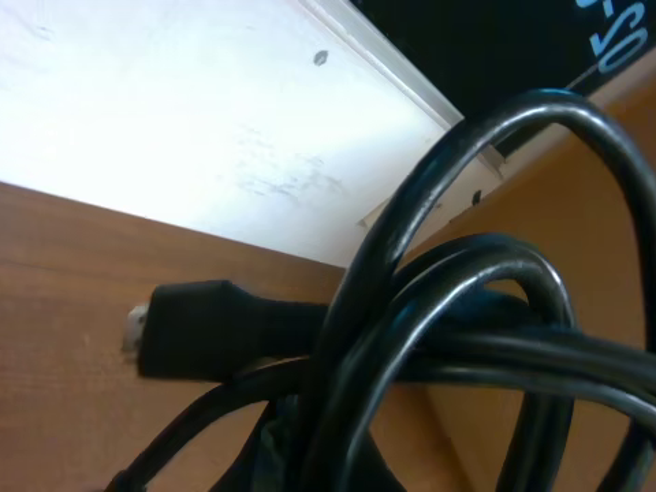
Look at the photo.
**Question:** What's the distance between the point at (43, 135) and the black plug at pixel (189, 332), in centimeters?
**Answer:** About 49.2 cm.

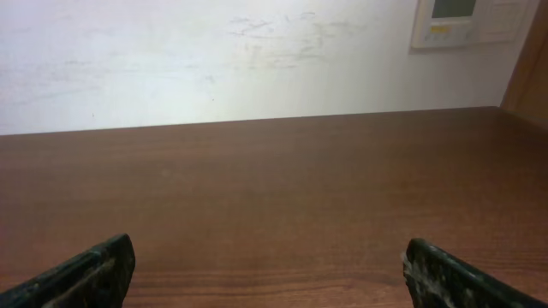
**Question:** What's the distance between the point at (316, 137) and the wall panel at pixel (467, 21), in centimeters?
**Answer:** About 37.7 cm.

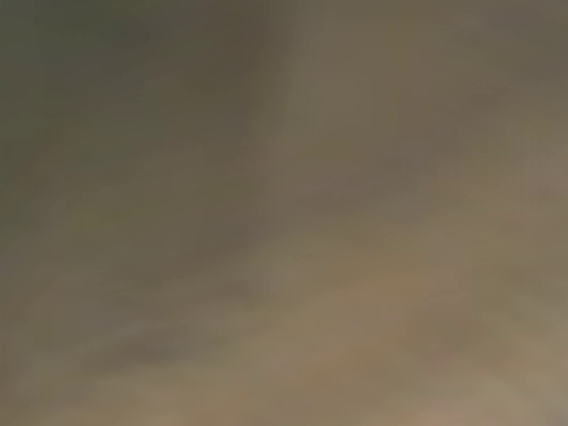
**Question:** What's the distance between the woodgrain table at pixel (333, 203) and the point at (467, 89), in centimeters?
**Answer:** About 6.6 cm.

